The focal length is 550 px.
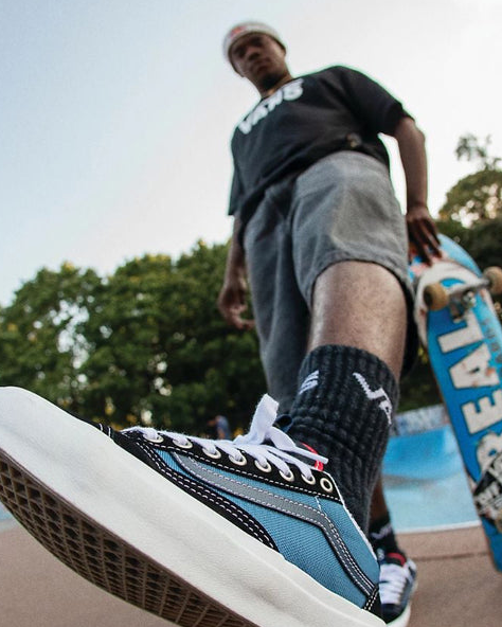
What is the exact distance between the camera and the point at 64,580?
7.07 ft

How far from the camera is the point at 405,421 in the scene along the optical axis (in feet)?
64.8

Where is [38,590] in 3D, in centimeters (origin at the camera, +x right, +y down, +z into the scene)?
(-78, 101, 199)

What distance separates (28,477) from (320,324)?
2.13 feet

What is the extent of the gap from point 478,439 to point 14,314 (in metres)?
22.8

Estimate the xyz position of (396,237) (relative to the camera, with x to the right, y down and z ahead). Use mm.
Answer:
(349, -181, 1331)

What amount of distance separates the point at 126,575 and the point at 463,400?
175 cm

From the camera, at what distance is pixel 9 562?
2.74 m

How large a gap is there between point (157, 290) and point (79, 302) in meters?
3.12

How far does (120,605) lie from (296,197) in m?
1.39

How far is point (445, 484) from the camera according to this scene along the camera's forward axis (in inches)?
257

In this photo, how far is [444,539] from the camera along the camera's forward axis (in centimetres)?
237

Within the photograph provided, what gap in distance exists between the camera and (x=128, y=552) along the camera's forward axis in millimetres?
615

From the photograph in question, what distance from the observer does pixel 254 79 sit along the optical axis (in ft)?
7.06

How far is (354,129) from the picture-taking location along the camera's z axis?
1.68 m

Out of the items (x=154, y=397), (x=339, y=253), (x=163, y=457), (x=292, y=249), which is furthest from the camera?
(x=154, y=397)

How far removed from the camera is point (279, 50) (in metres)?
2.16

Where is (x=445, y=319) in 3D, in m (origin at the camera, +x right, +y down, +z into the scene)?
(0.79, 0.02, 2.24)

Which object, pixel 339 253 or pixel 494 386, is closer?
pixel 339 253

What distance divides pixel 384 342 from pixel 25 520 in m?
0.71

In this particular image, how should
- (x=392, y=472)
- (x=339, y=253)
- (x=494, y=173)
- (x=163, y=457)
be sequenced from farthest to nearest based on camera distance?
1. (x=494, y=173)
2. (x=392, y=472)
3. (x=339, y=253)
4. (x=163, y=457)

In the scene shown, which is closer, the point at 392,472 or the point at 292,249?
the point at 292,249

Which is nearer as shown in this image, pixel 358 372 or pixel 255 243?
pixel 358 372
